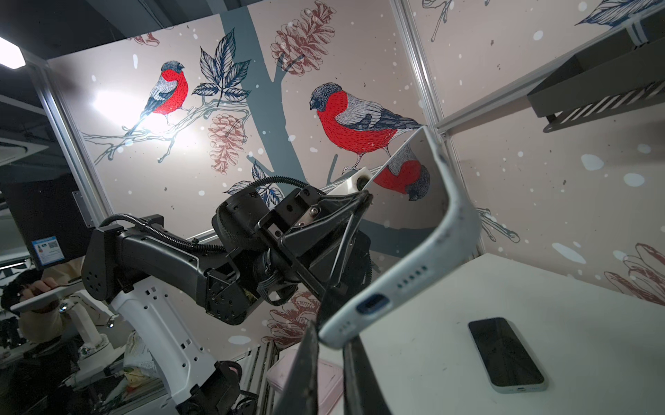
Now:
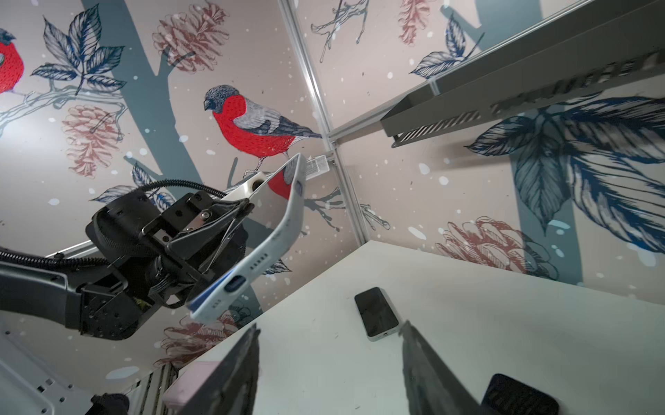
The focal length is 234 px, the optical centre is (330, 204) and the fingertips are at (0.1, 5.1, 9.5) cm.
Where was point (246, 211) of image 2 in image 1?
[366, 205]
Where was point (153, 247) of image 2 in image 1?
[266, 241]
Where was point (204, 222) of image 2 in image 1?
[314, 217]
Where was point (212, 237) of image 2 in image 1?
[325, 235]
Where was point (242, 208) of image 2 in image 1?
[362, 200]
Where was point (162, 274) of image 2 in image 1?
[271, 270]
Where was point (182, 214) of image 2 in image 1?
[292, 209]
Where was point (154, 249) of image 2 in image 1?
[267, 243]
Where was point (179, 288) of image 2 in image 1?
[282, 286]
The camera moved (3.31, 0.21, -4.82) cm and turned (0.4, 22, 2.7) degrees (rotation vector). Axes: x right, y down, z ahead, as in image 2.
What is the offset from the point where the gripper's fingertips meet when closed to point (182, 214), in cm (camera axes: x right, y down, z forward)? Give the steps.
Match in image 1: (292, 209)
Lens distortion: small
With the camera's turn undone = (292, 209) rotated by (-0.4, -22, -2.7) degrees = (189, 216)
Parallax in x = 189 - 182 = 7 px, too small to triangulate
Estimated depth: about 24.4 cm
Right of the camera = (x - centre x) * depth / focal length = (182 - 330) * 24.4 / 234 = -15.4 cm
Down from the camera = (y - centre y) * depth / focal length = (214 - 204) * 24.4 / 234 = 1.0 cm
Offset = (right, down, depth) - fingertips = (-15.4, 1.0, 24.4) - (0.1, 5.1, 9.5) = (-15.5, -4.1, 14.9) cm
Is that point where the fingertips would close? no
